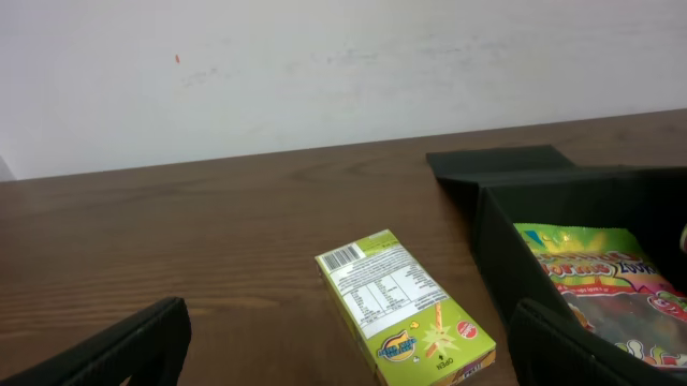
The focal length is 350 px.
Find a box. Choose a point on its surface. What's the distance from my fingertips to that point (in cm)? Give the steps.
Where the fingertips would meet: pixel (343, 316), depth ≈ 9.5 cm
Box: pixel (425, 344), depth ≈ 24.1 cm
Forward = object depth - fingertip depth = 24.1 - 9.5 = 14.6 cm
Right of the fingertips ≈ 5.5 cm
Down from the fingertips ≈ 7.1 cm
Straight-line distance = √(forward² + right² + down²) = √(14.6² + 5.5² + 7.1²) = 17.1 cm
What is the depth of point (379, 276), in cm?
29.3
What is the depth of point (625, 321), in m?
0.24
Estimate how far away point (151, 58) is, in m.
0.53
